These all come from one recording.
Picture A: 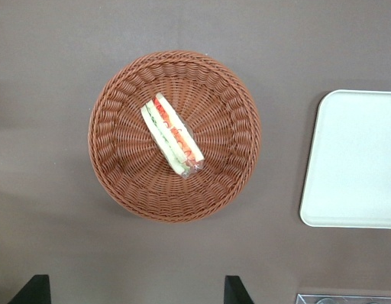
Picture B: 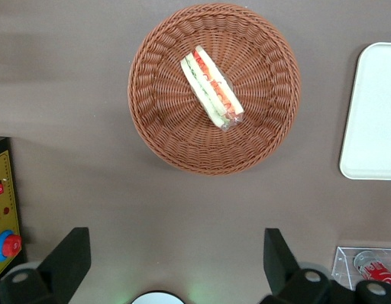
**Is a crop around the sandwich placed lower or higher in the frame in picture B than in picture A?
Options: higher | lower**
higher

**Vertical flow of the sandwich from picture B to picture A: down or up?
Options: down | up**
down

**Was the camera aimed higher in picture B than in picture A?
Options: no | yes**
no

